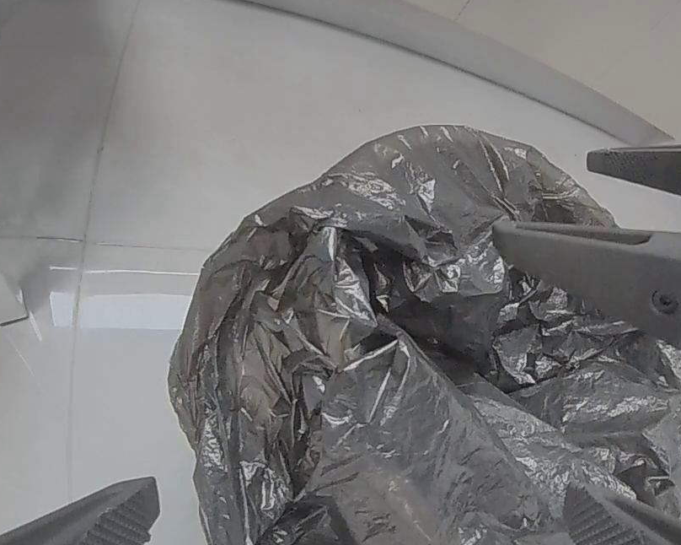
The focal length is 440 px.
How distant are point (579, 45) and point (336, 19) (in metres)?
0.456

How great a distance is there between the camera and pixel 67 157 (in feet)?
1.279

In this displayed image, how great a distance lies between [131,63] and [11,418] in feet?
1.386

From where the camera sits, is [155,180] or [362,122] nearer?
[155,180]

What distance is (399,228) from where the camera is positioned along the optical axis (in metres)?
0.152

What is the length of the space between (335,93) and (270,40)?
0.442 ft

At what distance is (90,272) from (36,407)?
12.2 cm

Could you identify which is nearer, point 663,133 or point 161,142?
point 161,142

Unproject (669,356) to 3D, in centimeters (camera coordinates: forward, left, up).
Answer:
(18.6, -16.7, -4.3)

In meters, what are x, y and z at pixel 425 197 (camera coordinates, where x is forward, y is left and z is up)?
(0.164, -0.032, 0.029)

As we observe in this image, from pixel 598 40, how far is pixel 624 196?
37.1 centimetres

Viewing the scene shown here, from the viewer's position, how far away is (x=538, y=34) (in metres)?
0.676

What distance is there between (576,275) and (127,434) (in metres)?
0.323

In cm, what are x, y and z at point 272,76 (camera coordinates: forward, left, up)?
(56.8, 9.4, 27.0)

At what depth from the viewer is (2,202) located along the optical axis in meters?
0.341

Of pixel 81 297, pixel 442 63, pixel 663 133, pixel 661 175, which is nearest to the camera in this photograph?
pixel 661 175

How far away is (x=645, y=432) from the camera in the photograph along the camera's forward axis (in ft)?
0.540

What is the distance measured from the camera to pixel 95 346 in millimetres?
325

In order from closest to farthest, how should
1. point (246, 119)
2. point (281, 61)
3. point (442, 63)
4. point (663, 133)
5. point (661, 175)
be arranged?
point (661, 175)
point (246, 119)
point (281, 61)
point (442, 63)
point (663, 133)

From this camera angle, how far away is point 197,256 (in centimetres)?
40.0

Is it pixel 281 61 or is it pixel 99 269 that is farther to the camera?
pixel 281 61

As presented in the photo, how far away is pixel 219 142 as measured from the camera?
0.476 meters

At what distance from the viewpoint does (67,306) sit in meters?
0.329
